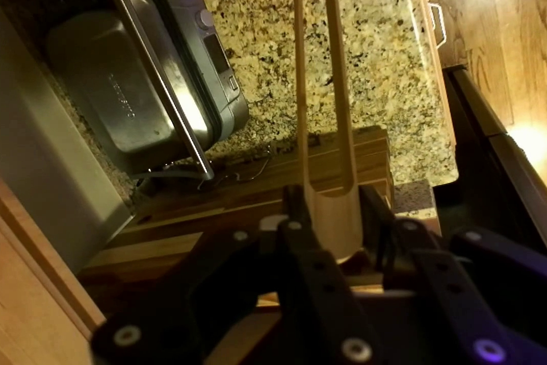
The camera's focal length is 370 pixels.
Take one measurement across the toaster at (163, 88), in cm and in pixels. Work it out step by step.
Actual span ≈ 28.2 cm
Endpoints: (87, 122), (227, 60)
Span in pixels = √((227 - 87)² + (122 - 60)²) = 153 px
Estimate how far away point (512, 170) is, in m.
0.734
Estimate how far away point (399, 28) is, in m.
0.609
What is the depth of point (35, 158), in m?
0.666
